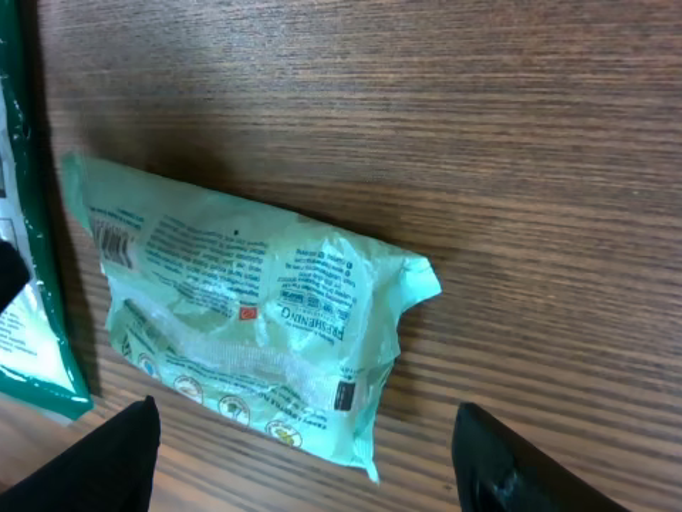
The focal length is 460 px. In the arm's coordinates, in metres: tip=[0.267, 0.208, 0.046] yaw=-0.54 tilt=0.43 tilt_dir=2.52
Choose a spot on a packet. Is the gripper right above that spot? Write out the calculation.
Packet: pixel (260, 297)
Spot straight below the gripper: (358, 341)
Offset right in the image: about -0.028 m
Offset up in the image: about 0.008 m
Image right, in the arm's axes = (cos(yaw), sin(yaw)) = (cos(-0.54), sin(-0.54)) = (0.858, -0.514)
Image up, in the arm's axes = (-sin(yaw), cos(yaw)) = (0.514, 0.858)
Move = offset right * image right + offset up * image up = -0.028 * (0.858, -0.514) + 0.008 * (0.514, 0.858) = (-0.020, 0.021) m
Goal = tip + move = (0.267, 0.208) + (-0.020, 0.021) = (0.247, 0.229) m
Length of the move = sqrt((-0.020)^2 + 0.021^2) = 0.029 m
Lined up (within 0.02 m)? 0.029 >= 0.02, so no
